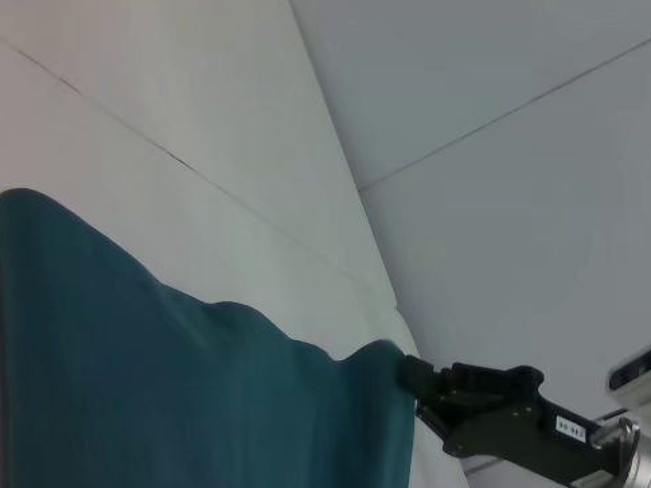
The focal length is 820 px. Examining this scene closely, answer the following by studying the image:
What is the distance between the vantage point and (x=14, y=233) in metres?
0.346

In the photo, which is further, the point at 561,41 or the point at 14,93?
the point at 561,41

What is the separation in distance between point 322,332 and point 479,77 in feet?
1.669

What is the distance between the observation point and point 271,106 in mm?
857

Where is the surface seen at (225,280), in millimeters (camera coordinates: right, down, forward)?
(-67, 25, 553)

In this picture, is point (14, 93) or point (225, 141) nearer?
point (14, 93)

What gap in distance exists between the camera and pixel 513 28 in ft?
3.436

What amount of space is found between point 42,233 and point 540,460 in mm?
363

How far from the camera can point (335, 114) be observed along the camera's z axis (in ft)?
3.671

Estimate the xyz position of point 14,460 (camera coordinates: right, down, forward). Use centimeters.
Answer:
(-10.8, 7.5, 29.0)

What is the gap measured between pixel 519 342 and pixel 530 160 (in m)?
0.223

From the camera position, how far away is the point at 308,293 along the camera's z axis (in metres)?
0.695

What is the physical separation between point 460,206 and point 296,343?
498mm

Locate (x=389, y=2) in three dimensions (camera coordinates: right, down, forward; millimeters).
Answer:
(88, -333, 1131)

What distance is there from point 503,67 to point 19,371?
2.775 ft

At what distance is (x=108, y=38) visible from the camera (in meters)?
0.560

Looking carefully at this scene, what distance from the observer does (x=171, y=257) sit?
496mm

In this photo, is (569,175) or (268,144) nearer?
(268,144)

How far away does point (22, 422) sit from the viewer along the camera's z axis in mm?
303

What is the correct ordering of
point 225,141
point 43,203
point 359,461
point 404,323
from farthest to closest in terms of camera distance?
point 404,323, point 225,141, point 359,461, point 43,203

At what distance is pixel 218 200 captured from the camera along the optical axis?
0.605 meters

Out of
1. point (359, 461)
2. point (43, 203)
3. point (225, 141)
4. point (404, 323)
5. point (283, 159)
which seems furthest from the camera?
point (404, 323)

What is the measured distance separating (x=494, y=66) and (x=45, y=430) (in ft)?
2.814
